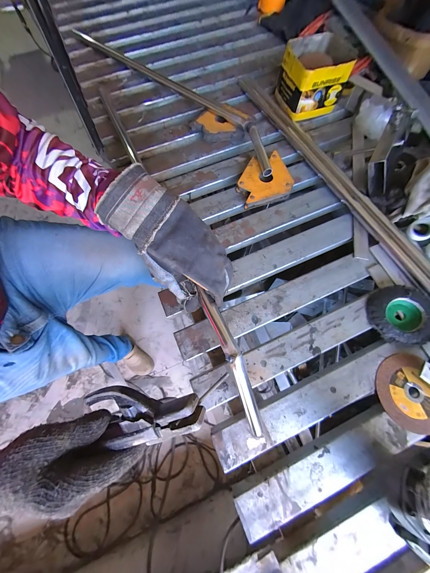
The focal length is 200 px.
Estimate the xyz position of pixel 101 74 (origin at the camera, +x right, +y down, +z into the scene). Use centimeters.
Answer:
(-31.2, -58.4, 54.6)

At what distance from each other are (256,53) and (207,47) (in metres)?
0.142

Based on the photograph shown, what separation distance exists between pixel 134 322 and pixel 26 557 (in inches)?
40.94

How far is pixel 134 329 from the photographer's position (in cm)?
115.3

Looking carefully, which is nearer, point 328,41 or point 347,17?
point 328,41

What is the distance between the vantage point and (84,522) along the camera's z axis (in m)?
0.886

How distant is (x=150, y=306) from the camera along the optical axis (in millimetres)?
1205

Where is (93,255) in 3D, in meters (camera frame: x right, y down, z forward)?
(-0.242, -0.061, 0.397)

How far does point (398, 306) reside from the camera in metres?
0.328

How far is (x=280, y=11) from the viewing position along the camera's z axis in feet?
1.904

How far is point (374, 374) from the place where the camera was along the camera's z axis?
0.304 m

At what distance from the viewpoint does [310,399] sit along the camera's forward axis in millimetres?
295

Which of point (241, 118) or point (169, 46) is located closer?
point (241, 118)

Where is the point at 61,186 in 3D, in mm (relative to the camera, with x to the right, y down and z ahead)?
(-199, -129, 257)

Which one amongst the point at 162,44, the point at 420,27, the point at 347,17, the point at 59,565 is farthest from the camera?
the point at 59,565

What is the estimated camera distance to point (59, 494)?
177 millimetres

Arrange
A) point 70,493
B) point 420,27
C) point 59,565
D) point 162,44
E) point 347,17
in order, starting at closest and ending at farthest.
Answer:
1. point 70,493
2. point 420,27
3. point 347,17
4. point 162,44
5. point 59,565

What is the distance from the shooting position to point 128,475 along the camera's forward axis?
36.36 inches

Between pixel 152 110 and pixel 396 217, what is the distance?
1.973 ft

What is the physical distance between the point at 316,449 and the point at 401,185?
476mm

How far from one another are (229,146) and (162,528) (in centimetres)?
143.3

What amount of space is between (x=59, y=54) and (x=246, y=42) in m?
1.058

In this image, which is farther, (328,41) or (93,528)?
(93,528)
